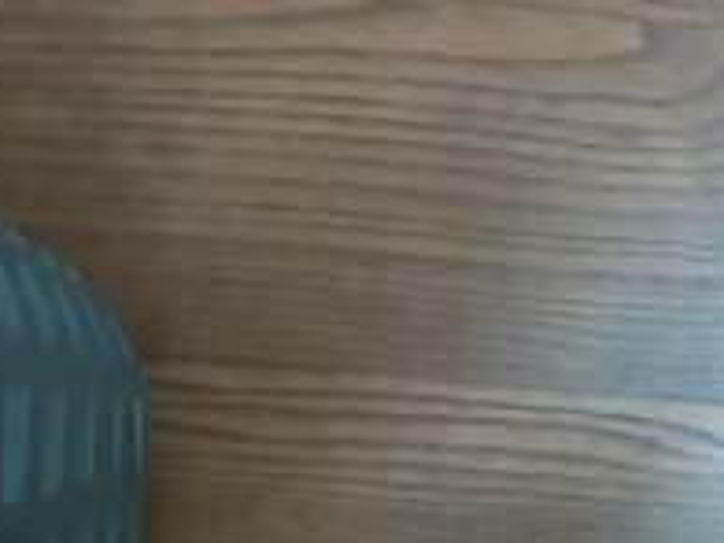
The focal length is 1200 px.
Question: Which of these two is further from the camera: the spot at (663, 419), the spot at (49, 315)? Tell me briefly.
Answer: The spot at (663, 419) is more distant.

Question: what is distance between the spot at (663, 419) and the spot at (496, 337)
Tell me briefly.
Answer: ~2.4 in

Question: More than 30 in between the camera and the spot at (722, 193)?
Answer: No.

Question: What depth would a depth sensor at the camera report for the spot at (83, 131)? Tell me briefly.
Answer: It's about 16.6 in away.

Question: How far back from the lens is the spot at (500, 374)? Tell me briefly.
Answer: That's 15.4 in.

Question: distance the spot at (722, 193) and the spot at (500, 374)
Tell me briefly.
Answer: Around 3.7 in.

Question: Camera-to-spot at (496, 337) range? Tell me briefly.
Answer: Roughly 15.4 in.

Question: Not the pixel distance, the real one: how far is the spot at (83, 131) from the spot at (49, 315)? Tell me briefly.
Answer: Looks like 5.3 in.

